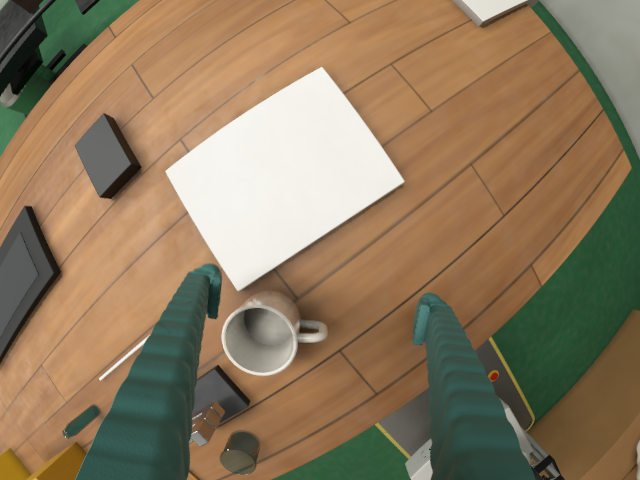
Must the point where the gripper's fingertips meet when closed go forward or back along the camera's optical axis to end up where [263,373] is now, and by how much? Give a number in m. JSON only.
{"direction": "forward", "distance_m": 0.046}

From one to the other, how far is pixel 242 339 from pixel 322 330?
115mm

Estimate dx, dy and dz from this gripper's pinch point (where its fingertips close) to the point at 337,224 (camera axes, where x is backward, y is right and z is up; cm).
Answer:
(-12.0, 2.5, 8.3)

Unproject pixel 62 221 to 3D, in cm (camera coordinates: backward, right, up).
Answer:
(-43.0, -47.1, 3.4)

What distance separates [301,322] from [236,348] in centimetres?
9.5

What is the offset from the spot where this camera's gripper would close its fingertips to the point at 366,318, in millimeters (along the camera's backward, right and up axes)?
(-140, 69, -52)

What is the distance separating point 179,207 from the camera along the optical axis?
43.0cm

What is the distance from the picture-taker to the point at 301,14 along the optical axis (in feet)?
1.377

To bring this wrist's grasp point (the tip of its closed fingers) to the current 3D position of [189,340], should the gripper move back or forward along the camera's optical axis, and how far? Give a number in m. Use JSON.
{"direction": "back", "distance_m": 0.173}

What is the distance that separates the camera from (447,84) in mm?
425

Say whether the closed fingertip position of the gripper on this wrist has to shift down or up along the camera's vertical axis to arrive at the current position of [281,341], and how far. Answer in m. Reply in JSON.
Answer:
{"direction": "down", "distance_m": 0.086}

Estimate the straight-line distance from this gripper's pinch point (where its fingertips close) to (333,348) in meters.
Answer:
0.174

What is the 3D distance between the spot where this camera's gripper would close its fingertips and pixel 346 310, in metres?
0.150

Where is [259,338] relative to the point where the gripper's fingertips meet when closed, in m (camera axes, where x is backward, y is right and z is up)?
(-0.135, -0.087, -0.082)

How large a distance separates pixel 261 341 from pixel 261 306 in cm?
12.0

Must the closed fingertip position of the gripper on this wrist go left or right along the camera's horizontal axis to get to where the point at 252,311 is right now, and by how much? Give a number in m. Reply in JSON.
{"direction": "left", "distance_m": 0.095}

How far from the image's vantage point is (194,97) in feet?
1.392

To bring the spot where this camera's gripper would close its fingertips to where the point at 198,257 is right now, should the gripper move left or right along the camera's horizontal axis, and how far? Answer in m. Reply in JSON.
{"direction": "left", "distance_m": 0.178}

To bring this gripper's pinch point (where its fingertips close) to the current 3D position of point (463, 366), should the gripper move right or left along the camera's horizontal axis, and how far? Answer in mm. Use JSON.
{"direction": "right", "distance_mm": 69}

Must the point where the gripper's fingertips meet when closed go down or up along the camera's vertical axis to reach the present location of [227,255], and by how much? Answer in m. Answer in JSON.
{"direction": "up", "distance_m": 0.040}
